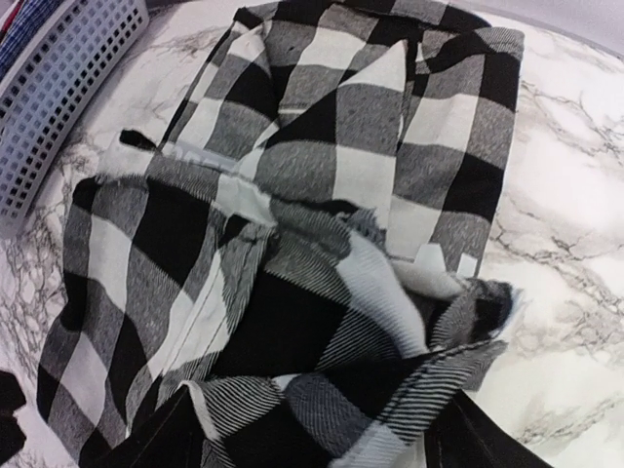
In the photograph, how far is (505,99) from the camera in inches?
6.11

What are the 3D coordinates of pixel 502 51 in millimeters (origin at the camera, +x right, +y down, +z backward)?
(117, -106, -154)

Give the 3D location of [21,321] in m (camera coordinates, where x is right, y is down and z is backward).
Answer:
(-0.257, 0.081, -0.223)

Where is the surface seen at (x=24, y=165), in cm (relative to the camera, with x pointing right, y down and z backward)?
(-24.9, -5.9, -22.3)

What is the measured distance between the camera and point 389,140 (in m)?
0.168

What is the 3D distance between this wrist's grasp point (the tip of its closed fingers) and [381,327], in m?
0.032

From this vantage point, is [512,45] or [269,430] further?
[512,45]

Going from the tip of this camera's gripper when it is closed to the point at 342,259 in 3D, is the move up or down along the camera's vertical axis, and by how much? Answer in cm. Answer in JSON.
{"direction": "up", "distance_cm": 4.3}

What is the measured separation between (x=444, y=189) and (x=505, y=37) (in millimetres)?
106

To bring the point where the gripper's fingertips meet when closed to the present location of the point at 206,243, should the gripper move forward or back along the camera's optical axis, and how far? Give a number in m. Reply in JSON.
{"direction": "forward", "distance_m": 0.035}

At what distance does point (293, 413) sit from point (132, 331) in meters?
0.103

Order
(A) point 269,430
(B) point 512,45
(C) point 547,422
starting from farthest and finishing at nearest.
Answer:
(B) point 512,45 → (C) point 547,422 → (A) point 269,430

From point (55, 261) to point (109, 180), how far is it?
0.146m

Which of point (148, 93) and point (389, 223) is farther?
point (148, 93)

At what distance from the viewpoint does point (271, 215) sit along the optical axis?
0.401ft

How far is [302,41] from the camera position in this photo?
0.725 ft

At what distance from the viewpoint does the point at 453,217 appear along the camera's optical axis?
161 mm

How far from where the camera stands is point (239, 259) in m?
0.119

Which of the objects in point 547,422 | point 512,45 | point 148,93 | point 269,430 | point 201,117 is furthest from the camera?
point 148,93

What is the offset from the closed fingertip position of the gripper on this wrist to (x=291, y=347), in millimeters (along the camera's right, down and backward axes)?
(-5, -15, -8)

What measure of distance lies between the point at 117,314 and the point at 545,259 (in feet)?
0.765

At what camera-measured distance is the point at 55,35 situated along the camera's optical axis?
0.187m

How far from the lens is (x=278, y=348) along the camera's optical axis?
0.102 metres

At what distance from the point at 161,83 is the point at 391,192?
22.4 centimetres

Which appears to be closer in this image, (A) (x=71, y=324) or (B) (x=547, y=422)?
(B) (x=547, y=422)

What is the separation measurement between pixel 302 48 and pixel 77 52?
0.656ft

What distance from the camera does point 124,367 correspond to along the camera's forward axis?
0.471 feet
